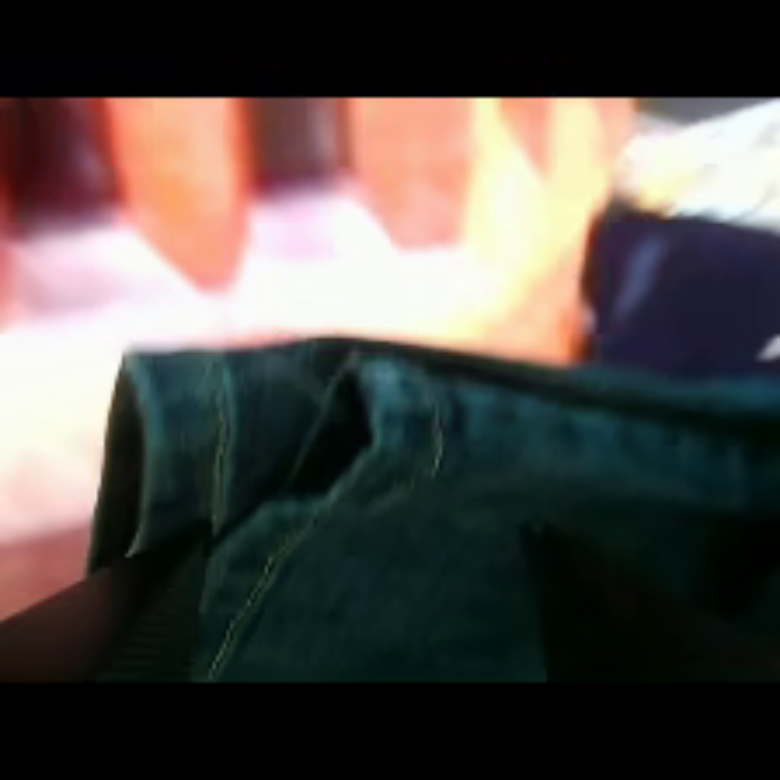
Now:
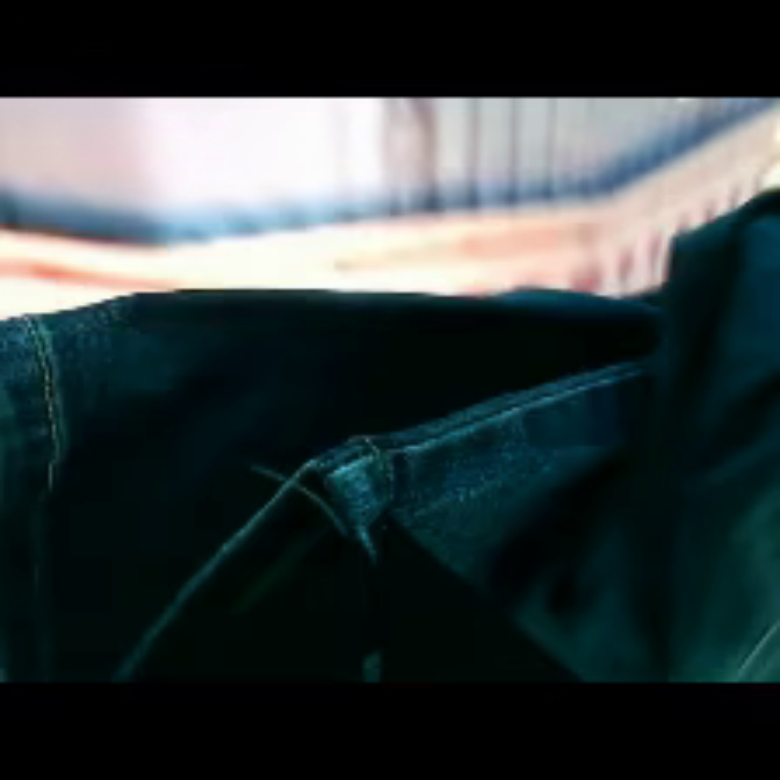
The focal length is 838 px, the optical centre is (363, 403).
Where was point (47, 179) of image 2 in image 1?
out of view
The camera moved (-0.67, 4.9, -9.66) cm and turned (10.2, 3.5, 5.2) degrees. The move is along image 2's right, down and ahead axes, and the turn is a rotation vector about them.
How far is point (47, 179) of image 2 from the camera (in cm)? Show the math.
Same point in image 1: out of view, so can't triangulate
Depth ~ 25.1 cm
